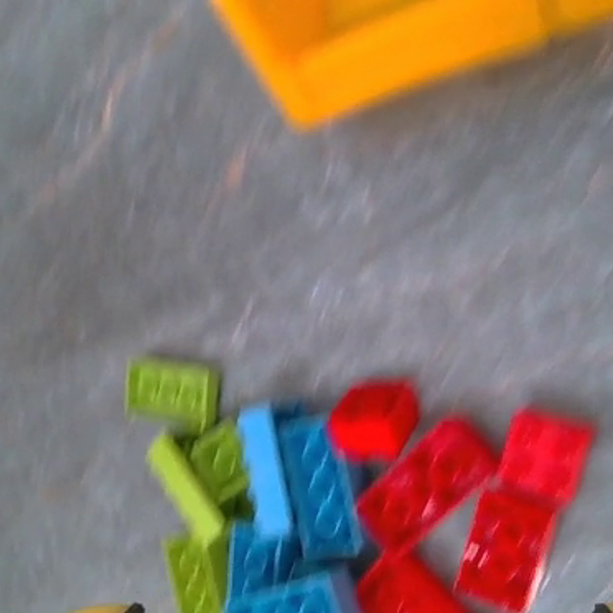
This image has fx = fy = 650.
Operator: If a grasp were aimed at the exact centre of this view, on which side of the red lego at x=450, y=462 would the gripper close, right or left?
Robot: Left
Operator: To stack the red lego at x=450, y=462 on top of the blue brick at x=318, y=478, which way across the picture must the red lego at x=450, y=462 be moved, right or left?
Robot: Left
